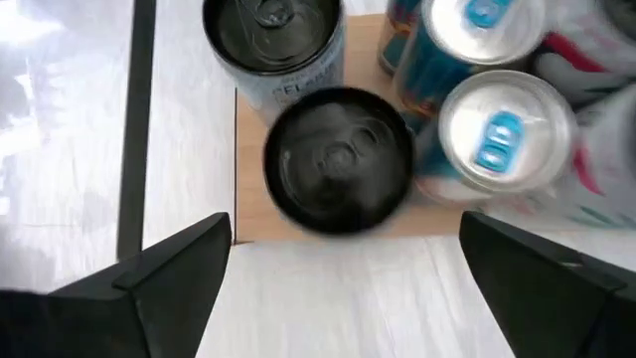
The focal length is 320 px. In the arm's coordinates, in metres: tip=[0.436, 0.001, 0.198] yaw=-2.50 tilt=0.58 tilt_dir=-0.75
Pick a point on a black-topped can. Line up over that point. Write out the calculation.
Black-topped can: pixel (343, 159)
Where the gripper would land: (349, 233)
Gap right in the picture ≈ -0.002 m
Gap up in the picture ≈ 0.026 m
Picture right, in the arm's axes = (cos(yaw), sin(yaw)) = (cos(-2.50), sin(-2.50)) = (-0.801, -0.598)
Picture up, in the arm's axes = (-sin(yaw), cos(yaw)) = (0.598, -0.801)
Move = gap right · picture right + gap up · picture up = -0.002 · (-0.801, -0.598) + 0.026 · (0.598, -0.801) = (0.017, -0.020) m
Goal = tip + move = (0.436, 0.001) + (0.017, -0.020) = (0.453, -0.019) m
Distance to move = √(0.017² + (-0.020)²) = 0.026 m
Lined up to begin with (within 0.02 m)? 0.026 ≥ 0.02, so no
